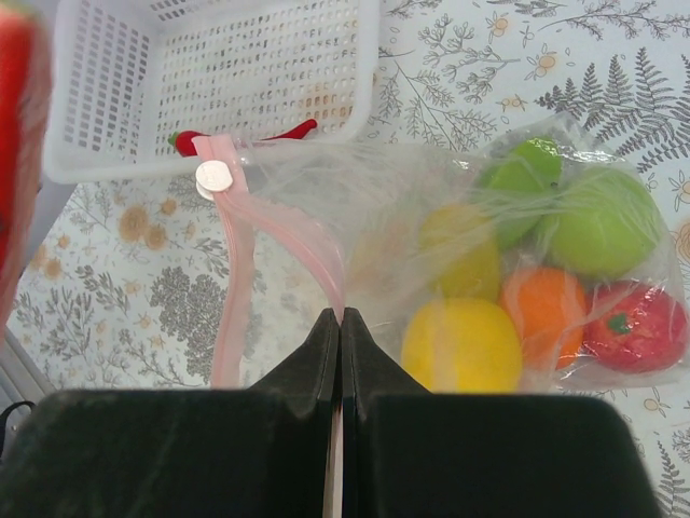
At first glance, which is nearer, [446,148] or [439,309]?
[439,309]

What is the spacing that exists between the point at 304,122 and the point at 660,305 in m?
0.338

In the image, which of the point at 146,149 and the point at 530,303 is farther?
the point at 146,149

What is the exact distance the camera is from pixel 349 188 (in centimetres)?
41.6

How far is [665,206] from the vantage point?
1.062ft

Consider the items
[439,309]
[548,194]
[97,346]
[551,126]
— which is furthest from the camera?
[97,346]

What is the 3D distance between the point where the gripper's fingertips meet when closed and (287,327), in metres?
0.280

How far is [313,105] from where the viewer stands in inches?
17.33

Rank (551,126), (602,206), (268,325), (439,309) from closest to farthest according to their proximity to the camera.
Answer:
(439,309), (602,206), (551,126), (268,325)

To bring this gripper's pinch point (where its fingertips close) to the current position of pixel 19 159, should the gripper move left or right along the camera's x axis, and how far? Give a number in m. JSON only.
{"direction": "left", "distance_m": 0.109}

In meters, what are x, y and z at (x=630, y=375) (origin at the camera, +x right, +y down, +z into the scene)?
(0.206, 0.080, 0.303)

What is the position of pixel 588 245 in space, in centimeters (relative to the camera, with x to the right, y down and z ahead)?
(17.2, -1.3, 29.7)

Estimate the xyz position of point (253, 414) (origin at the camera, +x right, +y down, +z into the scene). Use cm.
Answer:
(-0.7, 1.2, 3.3)

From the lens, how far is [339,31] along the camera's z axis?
0.443 meters

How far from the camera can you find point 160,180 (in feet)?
1.650

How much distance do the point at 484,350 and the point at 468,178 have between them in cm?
17.0

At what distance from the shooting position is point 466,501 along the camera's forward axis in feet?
0.095

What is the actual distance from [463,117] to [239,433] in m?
0.402

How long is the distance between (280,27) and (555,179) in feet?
1.108

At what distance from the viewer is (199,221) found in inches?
18.68

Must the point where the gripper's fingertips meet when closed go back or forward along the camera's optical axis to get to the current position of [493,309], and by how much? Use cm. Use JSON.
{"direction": "forward", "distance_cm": 13.1}

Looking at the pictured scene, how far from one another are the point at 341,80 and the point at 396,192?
13.7 centimetres

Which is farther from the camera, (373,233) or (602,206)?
(373,233)

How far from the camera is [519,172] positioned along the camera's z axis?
0.344m

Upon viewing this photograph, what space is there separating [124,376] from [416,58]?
0.467 metres

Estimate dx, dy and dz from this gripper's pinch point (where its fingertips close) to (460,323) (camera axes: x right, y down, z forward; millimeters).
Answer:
(76, 19, 123)

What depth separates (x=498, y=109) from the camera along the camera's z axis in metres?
0.378
